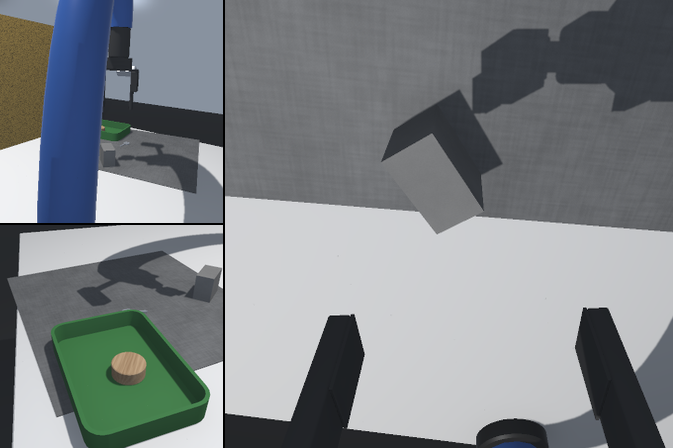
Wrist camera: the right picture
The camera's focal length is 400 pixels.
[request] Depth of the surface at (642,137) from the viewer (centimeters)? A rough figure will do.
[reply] About 27 centimeters.
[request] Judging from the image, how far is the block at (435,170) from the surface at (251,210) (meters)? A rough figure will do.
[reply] Best guess: 0.17 meters.
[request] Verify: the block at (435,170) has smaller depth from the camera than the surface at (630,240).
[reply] yep
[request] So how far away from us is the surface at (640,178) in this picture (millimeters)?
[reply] Maybe 288 millimeters.
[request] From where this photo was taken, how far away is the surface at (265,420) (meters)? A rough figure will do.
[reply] The surface at (265,420) sits about 1.72 meters away.
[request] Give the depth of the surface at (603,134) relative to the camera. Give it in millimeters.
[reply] Close to 270 millimeters.
